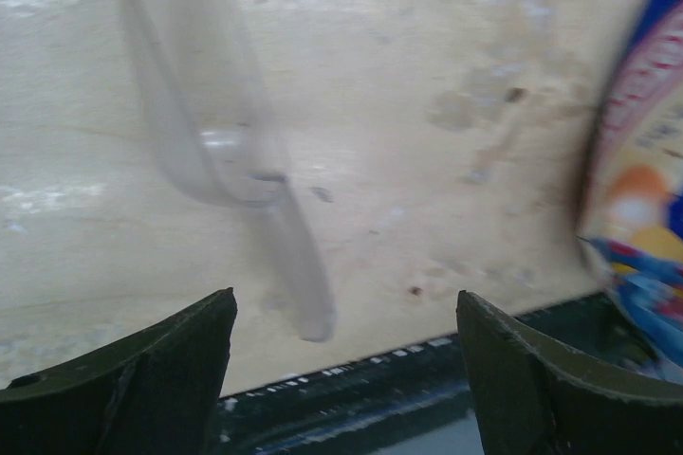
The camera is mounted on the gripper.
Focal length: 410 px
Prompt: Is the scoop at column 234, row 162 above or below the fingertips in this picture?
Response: above

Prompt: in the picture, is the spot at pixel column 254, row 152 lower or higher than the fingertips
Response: higher

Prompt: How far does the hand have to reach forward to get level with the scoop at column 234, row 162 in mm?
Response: 87mm

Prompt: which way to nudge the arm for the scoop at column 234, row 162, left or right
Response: left

